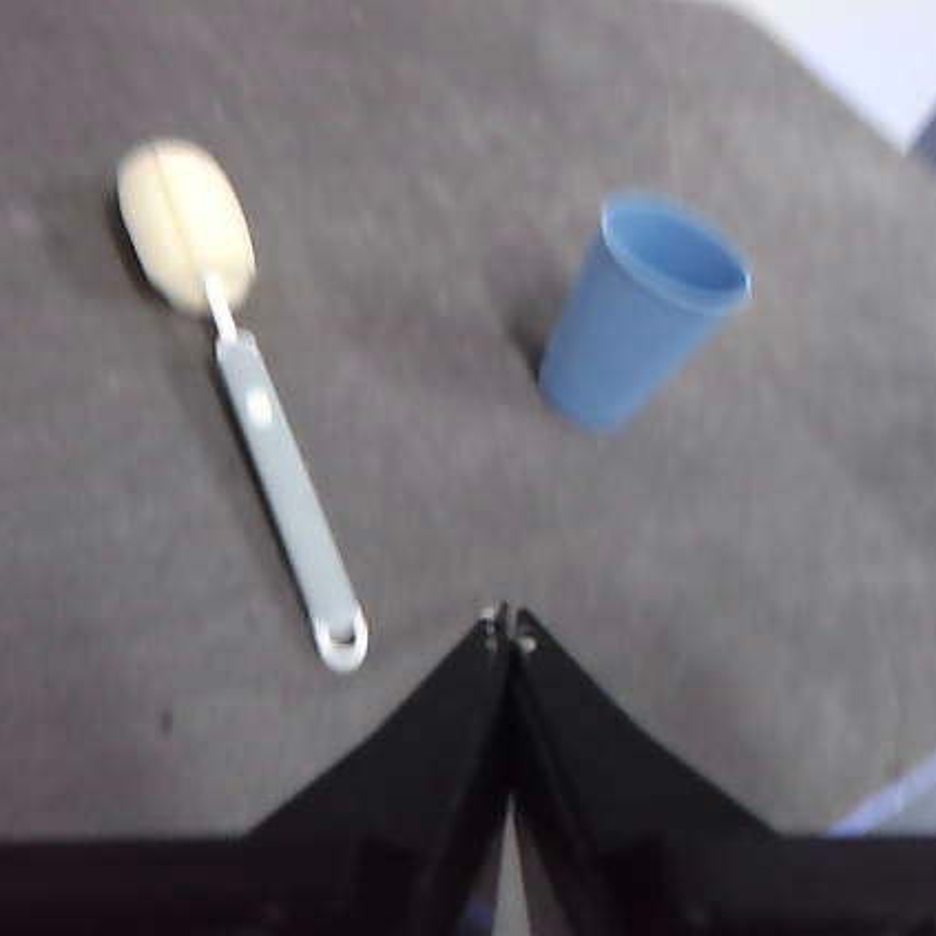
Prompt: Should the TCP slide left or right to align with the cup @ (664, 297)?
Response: Right.

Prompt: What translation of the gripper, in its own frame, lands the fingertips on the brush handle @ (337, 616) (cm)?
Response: Left: 6.8 centimeters, down: 13.1 centimeters and forward: 24.0 centimeters.

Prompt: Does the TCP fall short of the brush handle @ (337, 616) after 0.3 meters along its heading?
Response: No.

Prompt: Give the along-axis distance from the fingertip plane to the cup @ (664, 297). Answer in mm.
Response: Approximately 362 millimeters.

